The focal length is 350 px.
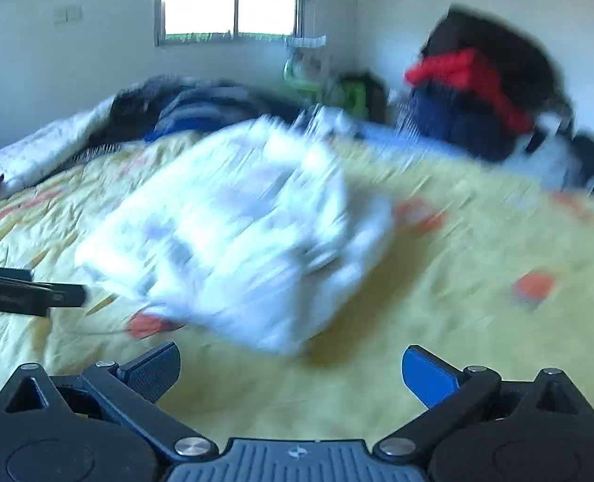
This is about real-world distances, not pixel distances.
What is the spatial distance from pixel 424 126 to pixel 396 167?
105.5 centimetres

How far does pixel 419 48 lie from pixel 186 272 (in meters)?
2.621

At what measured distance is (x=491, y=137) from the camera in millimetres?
1405

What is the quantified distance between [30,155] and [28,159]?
1.29 inches

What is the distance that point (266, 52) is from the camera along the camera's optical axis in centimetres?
230.9

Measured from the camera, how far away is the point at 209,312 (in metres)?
0.246

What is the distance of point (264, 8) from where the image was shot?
2172 millimetres

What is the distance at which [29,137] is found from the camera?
1002 mm

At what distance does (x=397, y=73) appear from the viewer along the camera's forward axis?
2448mm

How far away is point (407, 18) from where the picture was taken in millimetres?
2176

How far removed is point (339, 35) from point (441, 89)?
1541mm

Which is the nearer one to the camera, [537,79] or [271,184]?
[271,184]

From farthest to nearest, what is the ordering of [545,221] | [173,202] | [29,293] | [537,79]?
[537,79] > [545,221] > [173,202] > [29,293]

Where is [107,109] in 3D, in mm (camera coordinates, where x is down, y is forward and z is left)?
(-456, 998, 639)

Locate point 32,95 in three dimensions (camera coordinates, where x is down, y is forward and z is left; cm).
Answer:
(-90.3, 149.9, 157.4)

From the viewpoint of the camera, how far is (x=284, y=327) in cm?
23.4

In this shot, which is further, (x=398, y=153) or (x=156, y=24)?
(x=156, y=24)

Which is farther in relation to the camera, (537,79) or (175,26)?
(175,26)

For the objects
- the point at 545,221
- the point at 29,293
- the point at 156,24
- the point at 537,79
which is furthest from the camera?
the point at 156,24

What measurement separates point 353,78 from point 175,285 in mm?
2696

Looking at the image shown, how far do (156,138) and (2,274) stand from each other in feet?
2.706

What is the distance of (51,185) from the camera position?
64.7 centimetres

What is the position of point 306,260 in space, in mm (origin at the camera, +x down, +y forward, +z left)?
(14, 263, -7)
